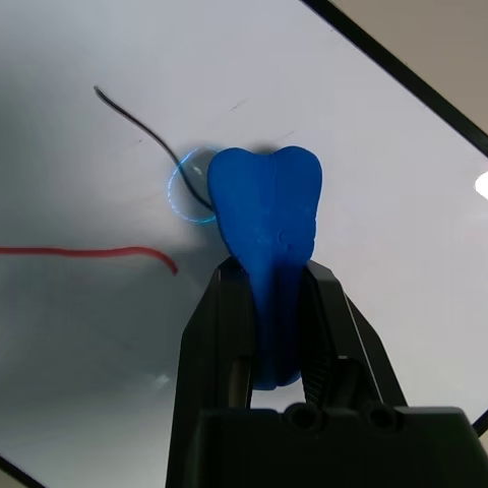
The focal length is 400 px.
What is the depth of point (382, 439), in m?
0.06
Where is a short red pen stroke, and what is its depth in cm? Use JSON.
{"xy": [134, 249], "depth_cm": 15.1}
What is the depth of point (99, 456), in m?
0.16
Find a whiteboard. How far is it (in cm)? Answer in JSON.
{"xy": [62, 346], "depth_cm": 15.5}
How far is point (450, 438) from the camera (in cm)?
6.1
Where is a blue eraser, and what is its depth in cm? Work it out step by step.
Position in the image: (263, 193)
Endpoints: (264, 154), (271, 388)
Size in the image = sqrt((271 - 264)**2 + (388 - 154)**2) = 234 px
True size ~ 6.6 cm
Depth = focal length * true size / size in the image = 400 * 6.6 / 234 = 11.3 cm
